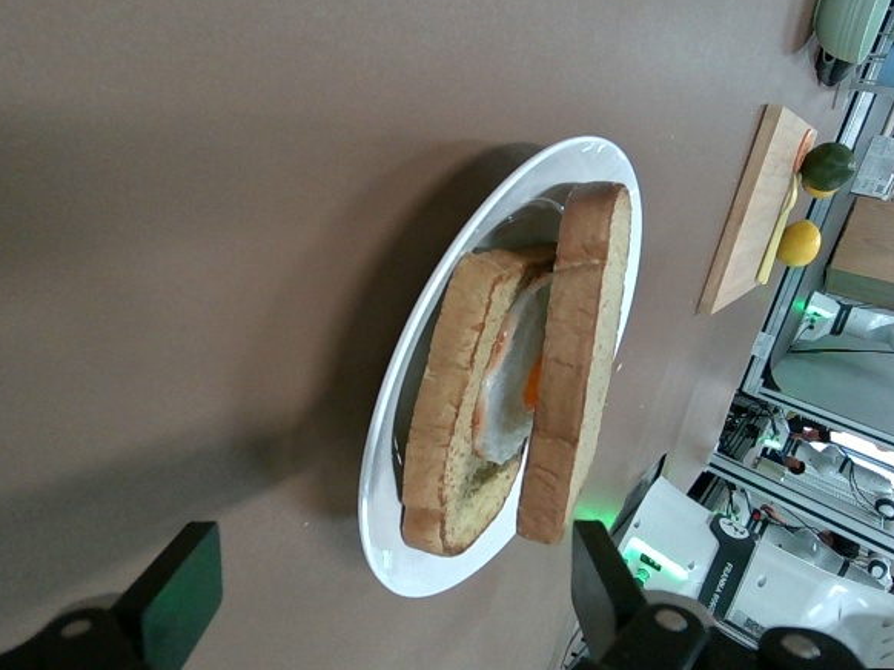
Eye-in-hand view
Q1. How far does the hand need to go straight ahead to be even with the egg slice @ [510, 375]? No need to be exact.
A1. about 8 centimetres

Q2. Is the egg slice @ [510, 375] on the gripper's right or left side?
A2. right

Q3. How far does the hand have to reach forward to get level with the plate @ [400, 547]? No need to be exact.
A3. about 8 centimetres

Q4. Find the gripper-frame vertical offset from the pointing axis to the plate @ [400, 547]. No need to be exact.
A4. down 4 centimetres

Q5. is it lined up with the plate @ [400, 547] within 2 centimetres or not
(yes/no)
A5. no

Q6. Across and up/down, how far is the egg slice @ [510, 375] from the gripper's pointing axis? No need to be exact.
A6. right 4 centimetres / up 3 centimetres

